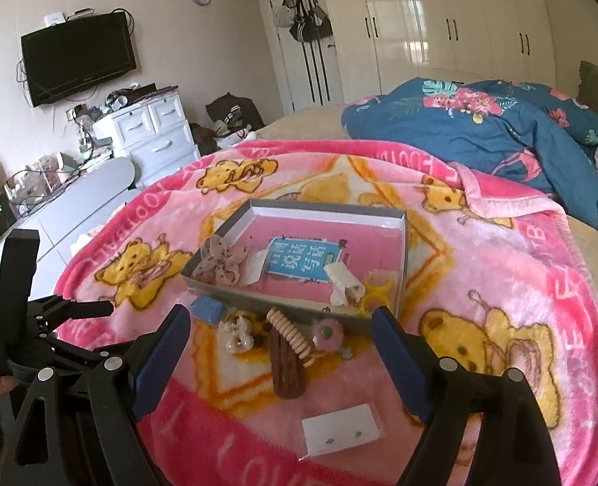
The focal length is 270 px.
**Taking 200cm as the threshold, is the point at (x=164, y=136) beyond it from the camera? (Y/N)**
N.

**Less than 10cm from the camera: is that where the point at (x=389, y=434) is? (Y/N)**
N.

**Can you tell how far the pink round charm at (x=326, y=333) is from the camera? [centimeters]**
26.8

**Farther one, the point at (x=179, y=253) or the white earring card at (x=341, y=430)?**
point at (x=179, y=253)

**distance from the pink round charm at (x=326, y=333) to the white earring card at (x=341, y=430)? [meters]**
0.105

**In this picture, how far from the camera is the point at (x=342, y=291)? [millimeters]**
297

